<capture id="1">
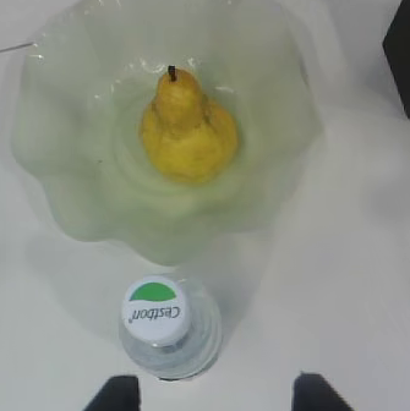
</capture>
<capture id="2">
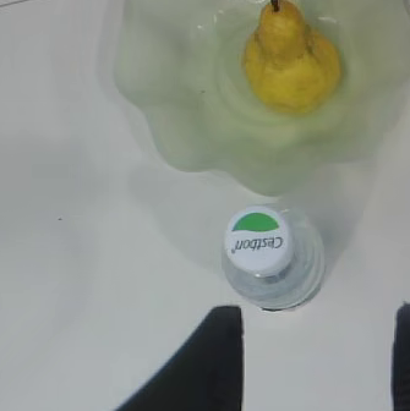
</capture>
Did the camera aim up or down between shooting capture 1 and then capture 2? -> down
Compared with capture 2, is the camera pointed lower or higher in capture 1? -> higher
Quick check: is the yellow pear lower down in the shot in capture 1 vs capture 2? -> yes
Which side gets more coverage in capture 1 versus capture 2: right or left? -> right
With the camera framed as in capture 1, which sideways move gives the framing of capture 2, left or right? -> left
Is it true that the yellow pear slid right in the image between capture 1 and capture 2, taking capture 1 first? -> yes
